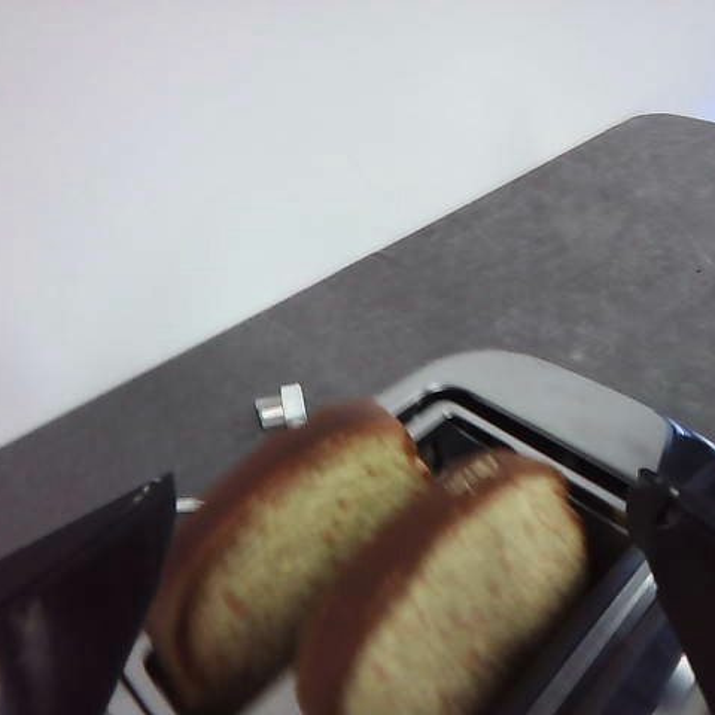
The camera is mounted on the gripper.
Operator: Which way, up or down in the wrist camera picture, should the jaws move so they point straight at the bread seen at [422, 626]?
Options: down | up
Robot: down
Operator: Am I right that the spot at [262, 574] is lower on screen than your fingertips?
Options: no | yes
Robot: yes
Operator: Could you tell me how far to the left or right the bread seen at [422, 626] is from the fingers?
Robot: right 0.2 inches
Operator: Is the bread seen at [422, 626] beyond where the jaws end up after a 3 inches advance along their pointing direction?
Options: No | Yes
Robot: No
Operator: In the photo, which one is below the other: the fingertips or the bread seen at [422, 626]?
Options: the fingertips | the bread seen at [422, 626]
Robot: the bread seen at [422, 626]
